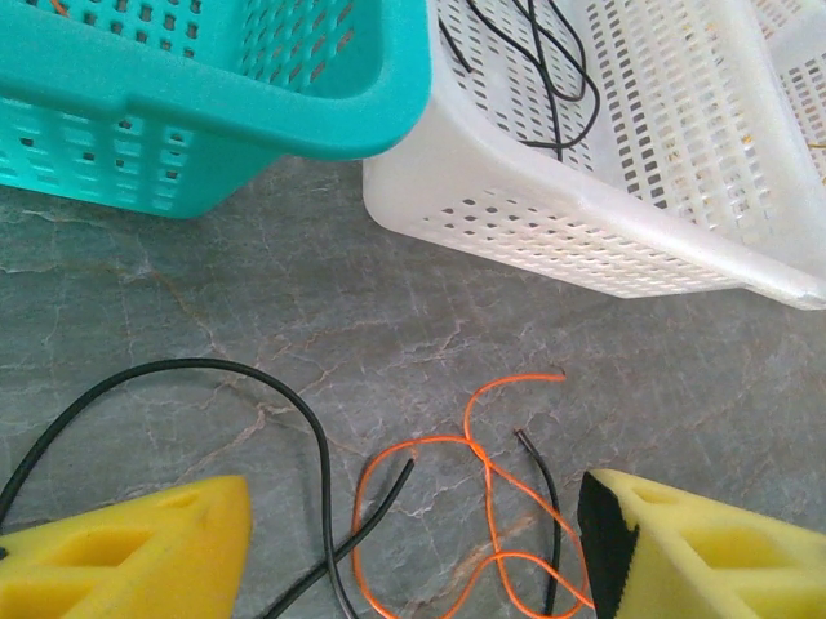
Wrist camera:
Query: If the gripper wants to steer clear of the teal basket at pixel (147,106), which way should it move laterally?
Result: Right.
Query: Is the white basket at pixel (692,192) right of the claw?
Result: Yes.
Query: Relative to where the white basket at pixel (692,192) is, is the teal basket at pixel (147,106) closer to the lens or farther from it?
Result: Closer.
